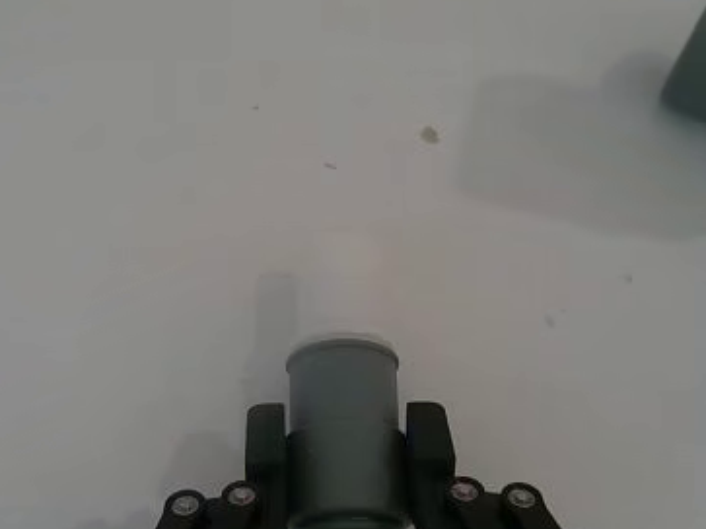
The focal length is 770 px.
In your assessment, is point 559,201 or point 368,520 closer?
point 368,520

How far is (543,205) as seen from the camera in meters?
0.222

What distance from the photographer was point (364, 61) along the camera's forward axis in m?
0.247

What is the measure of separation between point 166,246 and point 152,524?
7.5 centimetres

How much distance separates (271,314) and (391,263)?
3.5 centimetres

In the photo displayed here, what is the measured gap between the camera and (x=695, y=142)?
23.8 cm

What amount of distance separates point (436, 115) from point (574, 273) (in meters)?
0.064

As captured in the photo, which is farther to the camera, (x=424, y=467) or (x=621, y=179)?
(x=621, y=179)

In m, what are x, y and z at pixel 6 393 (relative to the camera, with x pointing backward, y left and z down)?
(-0.181, 0.085, 0.031)

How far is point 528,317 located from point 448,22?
0.110 metres

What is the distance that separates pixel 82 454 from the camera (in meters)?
0.174

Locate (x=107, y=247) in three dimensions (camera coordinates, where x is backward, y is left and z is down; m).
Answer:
(-0.205, 0.066, -0.004)

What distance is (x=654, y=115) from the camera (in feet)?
0.796

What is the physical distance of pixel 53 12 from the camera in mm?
252

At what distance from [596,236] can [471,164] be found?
4.1cm

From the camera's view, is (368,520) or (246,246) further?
(246,246)

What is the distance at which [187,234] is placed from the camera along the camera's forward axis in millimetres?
209

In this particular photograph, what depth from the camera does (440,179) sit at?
22.4cm

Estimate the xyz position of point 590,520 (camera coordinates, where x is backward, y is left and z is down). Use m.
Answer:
(-0.174, -0.055, 0.059)

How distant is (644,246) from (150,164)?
14.1 cm

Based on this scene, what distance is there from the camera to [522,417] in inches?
7.36
